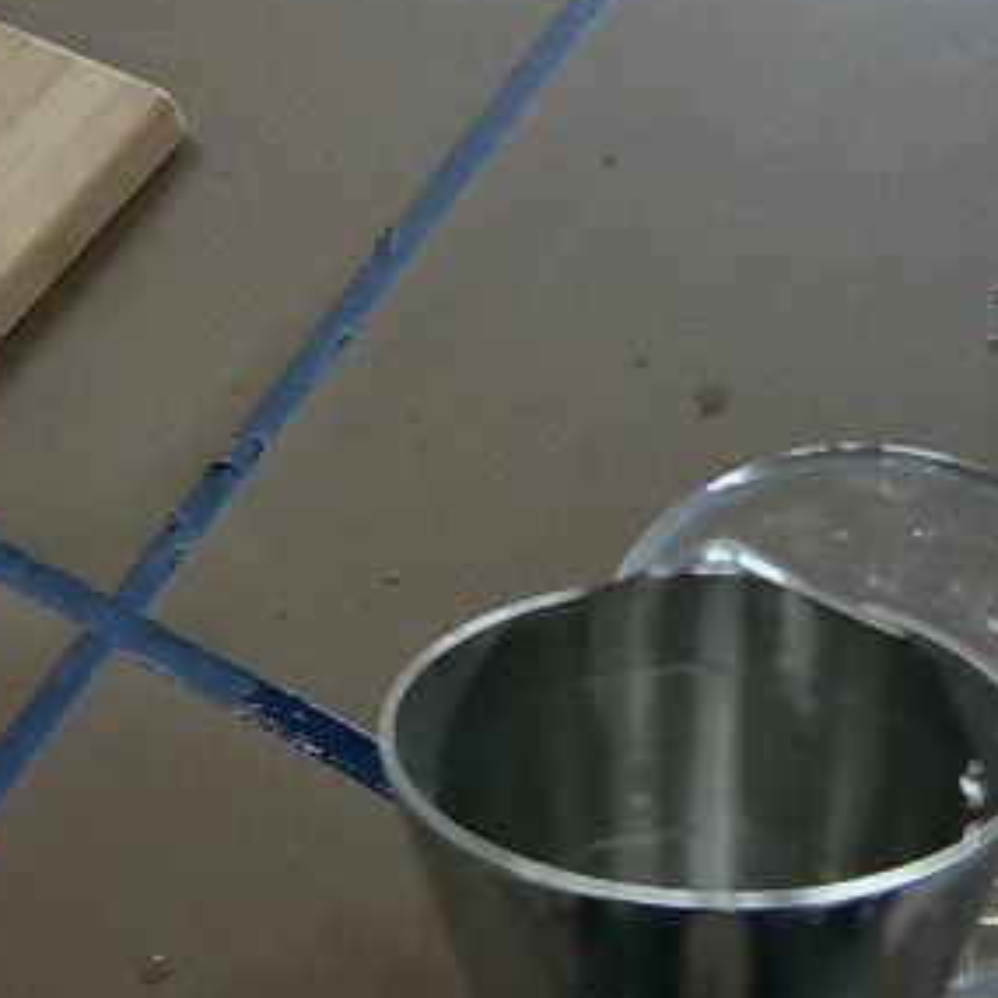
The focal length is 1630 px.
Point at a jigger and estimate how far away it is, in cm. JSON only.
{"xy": [712, 807], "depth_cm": 18.8}
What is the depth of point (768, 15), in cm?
49.8
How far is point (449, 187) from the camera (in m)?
0.474
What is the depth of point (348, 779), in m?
0.379
